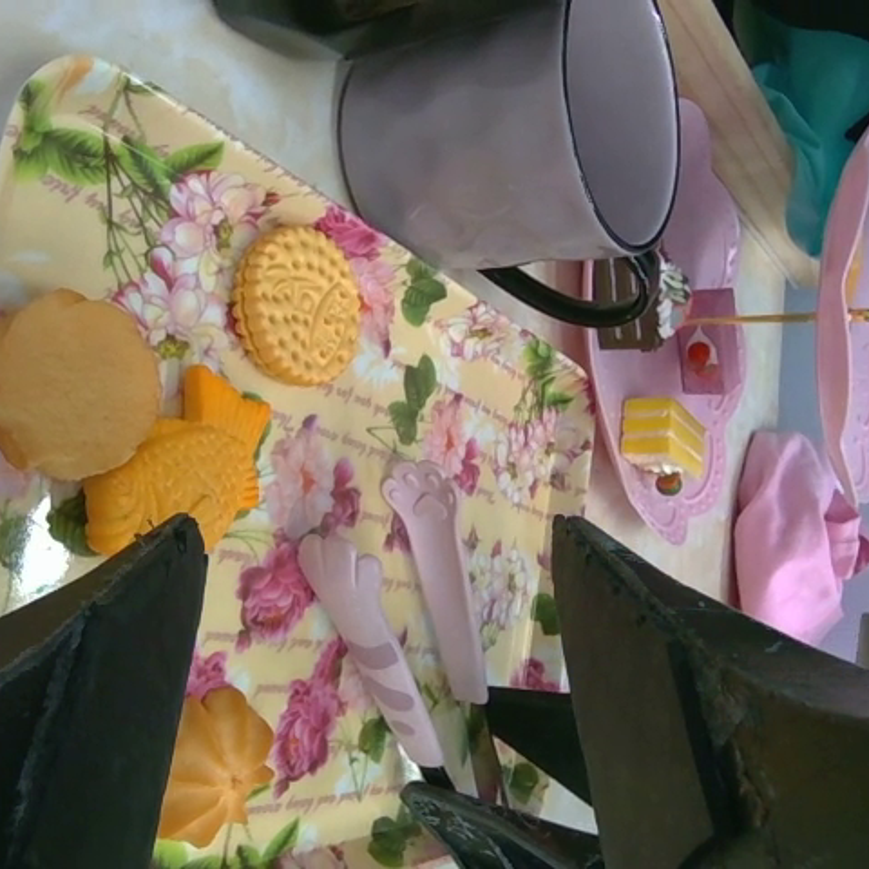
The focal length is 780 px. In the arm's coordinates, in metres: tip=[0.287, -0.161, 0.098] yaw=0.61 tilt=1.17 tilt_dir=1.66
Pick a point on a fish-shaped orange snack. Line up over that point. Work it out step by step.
Fish-shaped orange snack: pixel (190, 471)
Spot straight below the gripper: (130, 519)
Gap right in the picture ~ 0.005 m
Gap up in the picture ~ 0.012 m
Picture right, in the arm's axes = (cos(yaw), sin(yaw)) = (cos(0.61), sin(0.61)) = (0.820, 0.573)
Picture up, in the arm's axes = (-sin(yaw), cos(yaw)) = (-0.573, 0.820)
Move = gap right * picture right + gap up * picture up = 0.005 * (0.820, 0.573) + 0.012 * (-0.573, 0.820) = (-0.003, 0.013) m
Target = tip + move = (0.287, -0.161) + (-0.003, 0.013) = (0.284, -0.148) m
Length of the move = sqrt((-0.003)**2 + 0.013**2) = 0.013 m
Lined up before moving (within 0.02 m)? 0.013 < 0.02, so yes
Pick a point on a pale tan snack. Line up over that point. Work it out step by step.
Pale tan snack: pixel (67, 388)
Spot straight below the gripper: (130, 519)
Gap right in the picture ~ -0.028 m
Gap up in the picture ~ 0.031 m
Picture right, in the arm's axes = (cos(yaw), sin(yaw)) = (cos(0.61), sin(0.61)) = (0.820, 0.573)
Picture up, in the arm's axes = (-sin(yaw), cos(yaw)) = (-0.573, 0.820)
Move = gap right * picture right + gap up * picture up = -0.028 * (0.820, 0.573) + 0.031 * (-0.573, 0.820) = (-0.041, 0.009) m
Target = tip + move = (0.287, -0.161) + (-0.041, 0.009) = (0.246, -0.152) m
Length of the move = sqrt((-0.041)**2 + 0.009**2) = 0.042 m
Lined up before moving (within 0.02 m)? 0.042 >= 0.02, so no
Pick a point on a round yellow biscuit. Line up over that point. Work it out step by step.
Round yellow biscuit: pixel (297, 290)
Spot straight below the gripper: (130, 519)
Gap right in the picture ~ 0.046 m
Gap up in the picture ~ 0.067 m
Picture right, in the arm's axes = (cos(yaw), sin(yaw)) = (cos(0.61), sin(0.61)) = (0.820, 0.573)
Picture up, in the arm's axes = (-sin(yaw), cos(yaw)) = (-0.573, 0.820)
Move = gap right * picture right + gap up * picture up = 0.046 * (0.820, 0.573) + 0.067 * (-0.573, 0.820) = (-0.001, 0.081) m
Target = tip + move = (0.287, -0.161) + (-0.001, 0.081) = (0.286, -0.080) m
Length of the move = sqrt((-0.001)**2 + 0.081**2) = 0.081 m
Lined up before moving (within 0.02 m)? 0.081 >= 0.02, so no
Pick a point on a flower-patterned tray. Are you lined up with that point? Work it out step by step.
Flower-patterned tray: pixel (131, 200)
Spot straight below the gripper: (130, 519)
Gap right in the picture ~ -0.004 m
Gap up in the picture ~ 0.083 m
Picture right, in the arm's axes = (cos(yaw), sin(yaw)) = (cos(0.61), sin(0.61)) = (0.820, 0.573)
Picture up, in the arm's axes = (-sin(yaw), cos(yaw)) = (-0.573, 0.820)
Move = gap right * picture right + gap up * picture up = -0.004 * (0.820, 0.573) + 0.083 * (-0.573, 0.820) = (-0.051, 0.066) m
Target = tip + move = (0.287, -0.161) + (-0.051, 0.066) = (0.236, -0.095) m
Length of the move = sqrt((-0.051)**2 + 0.066**2) = 0.083 m
Lined up (within 0.02 m)? 0.083 >= 0.02, so no
